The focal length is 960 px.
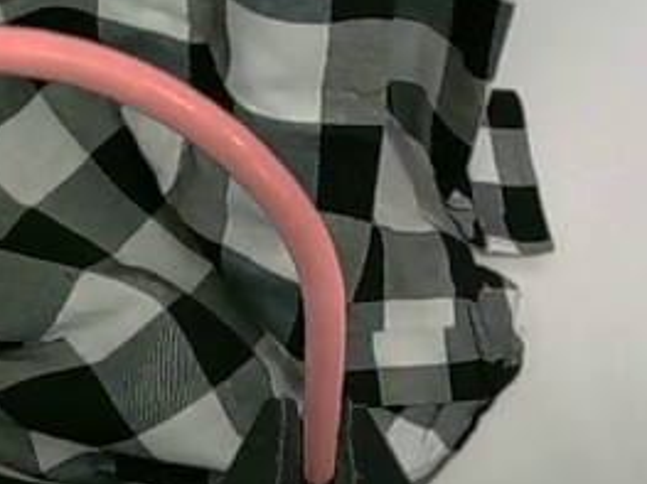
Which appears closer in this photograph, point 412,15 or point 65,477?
point 65,477

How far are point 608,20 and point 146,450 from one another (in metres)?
0.435

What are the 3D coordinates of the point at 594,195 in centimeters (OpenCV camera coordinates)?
(16.1, -2.7, 57.3)

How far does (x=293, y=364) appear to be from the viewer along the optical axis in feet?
1.460

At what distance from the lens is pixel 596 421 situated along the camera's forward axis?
500 millimetres

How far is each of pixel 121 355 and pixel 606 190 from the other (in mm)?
321

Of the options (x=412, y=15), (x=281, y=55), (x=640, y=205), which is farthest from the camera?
(x=640, y=205)

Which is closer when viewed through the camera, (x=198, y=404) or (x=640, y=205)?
(x=198, y=404)

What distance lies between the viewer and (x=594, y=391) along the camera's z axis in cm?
50.8

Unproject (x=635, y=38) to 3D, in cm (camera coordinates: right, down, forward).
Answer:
(20.7, -13.5, 64.3)

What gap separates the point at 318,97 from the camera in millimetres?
346

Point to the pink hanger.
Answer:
(40,45)

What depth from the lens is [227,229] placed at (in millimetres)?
405

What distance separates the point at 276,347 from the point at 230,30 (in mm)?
163

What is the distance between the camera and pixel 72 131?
441 mm

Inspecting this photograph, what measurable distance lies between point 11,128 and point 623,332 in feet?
1.103

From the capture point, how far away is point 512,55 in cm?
61.6

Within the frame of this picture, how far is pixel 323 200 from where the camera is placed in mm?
372
